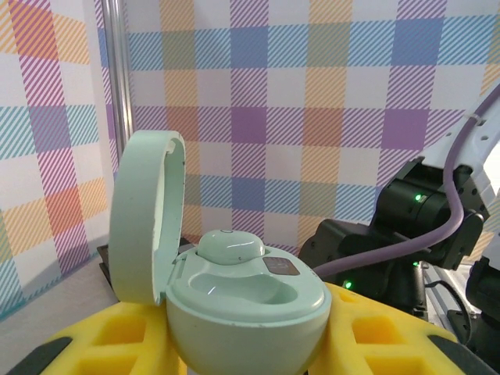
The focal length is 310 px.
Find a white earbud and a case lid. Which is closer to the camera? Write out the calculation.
White earbud: at (224, 248), depth ≈ 8.8 cm
Case lid: at (148, 195), depth ≈ 5.7 cm
Compare the depths: 5.7 < 8.8
Closer to the camera: case lid
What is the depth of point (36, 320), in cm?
50.7
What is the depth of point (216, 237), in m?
0.091
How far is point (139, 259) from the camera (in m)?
0.059
